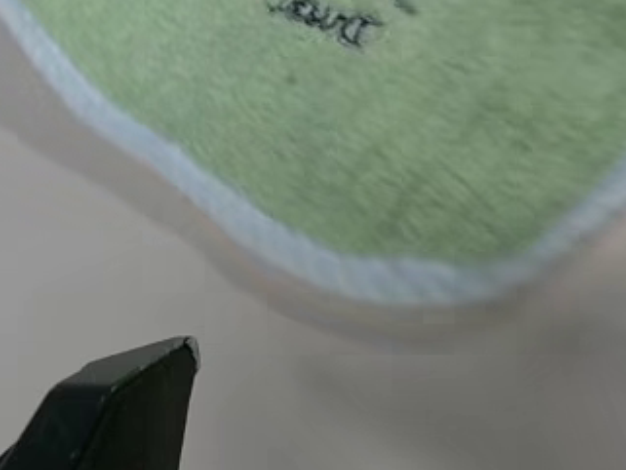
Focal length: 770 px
From where the picture was taken, the towel at (412,53) is about 16 centimeters away.
Of pixel (102,121) and pixel (430,392), the camera is farther from pixel (102,121).
Along the camera's viewing axis, pixel (611,256) is 13 centimeters out.
In camera coordinates, pixel (270,328) has a depth of 15 centimeters.
